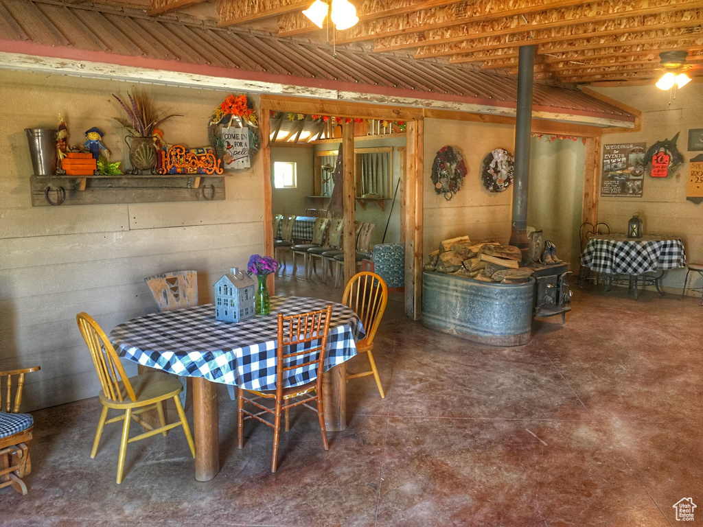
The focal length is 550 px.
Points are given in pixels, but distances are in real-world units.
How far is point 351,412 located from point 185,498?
139 centimetres

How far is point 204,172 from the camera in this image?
4621 mm

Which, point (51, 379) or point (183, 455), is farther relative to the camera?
point (51, 379)

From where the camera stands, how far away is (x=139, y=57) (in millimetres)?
3910

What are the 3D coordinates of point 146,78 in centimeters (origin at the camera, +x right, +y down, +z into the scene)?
(-149, -135, 403)

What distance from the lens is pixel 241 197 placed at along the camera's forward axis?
16.3ft

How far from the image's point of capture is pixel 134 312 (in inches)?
175

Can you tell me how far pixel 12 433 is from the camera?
289 cm

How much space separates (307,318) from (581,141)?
23.7 ft

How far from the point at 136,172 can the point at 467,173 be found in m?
4.02

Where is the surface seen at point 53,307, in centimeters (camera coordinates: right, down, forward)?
(-219, 32, 405)

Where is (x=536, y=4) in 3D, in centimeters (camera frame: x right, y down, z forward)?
(135, -189, 402)

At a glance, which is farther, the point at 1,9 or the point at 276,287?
the point at 276,287

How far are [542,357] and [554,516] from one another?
2.55 metres

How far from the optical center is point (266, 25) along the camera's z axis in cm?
519

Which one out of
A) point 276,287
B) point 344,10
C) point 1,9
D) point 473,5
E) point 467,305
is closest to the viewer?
point 344,10

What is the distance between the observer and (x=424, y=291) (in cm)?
621

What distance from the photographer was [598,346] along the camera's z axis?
5484mm

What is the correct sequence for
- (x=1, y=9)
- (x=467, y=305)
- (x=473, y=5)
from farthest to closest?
(x=467, y=305), (x=473, y=5), (x=1, y=9)

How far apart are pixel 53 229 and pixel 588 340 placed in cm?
501

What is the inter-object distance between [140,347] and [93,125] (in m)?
2.03

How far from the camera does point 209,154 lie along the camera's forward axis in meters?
4.61

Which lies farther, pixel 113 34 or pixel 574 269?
pixel 574 269
